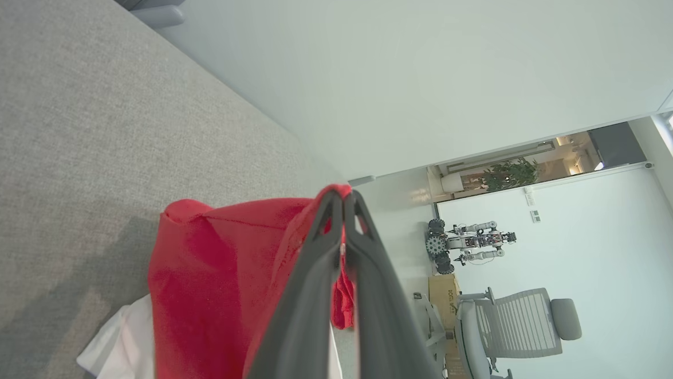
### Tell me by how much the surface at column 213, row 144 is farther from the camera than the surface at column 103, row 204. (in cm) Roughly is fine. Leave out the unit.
11

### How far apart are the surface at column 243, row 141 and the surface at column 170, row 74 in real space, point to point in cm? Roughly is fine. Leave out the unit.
11

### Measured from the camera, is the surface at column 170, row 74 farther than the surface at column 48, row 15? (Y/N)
Y.

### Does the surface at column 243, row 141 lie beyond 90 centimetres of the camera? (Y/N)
N.

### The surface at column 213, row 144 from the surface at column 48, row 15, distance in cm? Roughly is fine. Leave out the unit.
16

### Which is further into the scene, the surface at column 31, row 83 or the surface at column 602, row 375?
surface at column 602, row 375

